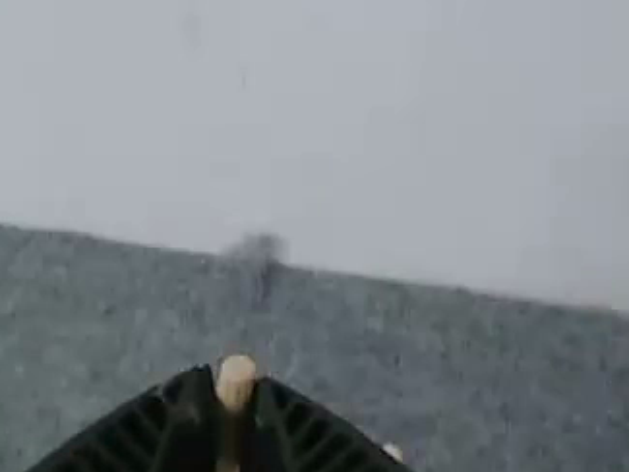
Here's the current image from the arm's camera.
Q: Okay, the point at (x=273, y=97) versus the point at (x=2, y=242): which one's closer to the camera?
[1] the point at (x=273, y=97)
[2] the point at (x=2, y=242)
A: 1
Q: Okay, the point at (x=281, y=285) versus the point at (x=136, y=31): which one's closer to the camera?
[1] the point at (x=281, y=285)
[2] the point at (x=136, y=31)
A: 2
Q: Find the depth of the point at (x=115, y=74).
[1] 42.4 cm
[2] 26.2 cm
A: 1
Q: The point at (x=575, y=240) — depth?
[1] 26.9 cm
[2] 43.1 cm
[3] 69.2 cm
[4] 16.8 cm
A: 2
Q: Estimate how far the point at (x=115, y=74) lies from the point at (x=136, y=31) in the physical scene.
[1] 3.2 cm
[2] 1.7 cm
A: 1
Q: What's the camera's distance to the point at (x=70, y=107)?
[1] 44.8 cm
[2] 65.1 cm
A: 1
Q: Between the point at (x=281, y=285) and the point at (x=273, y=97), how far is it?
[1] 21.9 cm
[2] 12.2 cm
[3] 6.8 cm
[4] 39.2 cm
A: 2
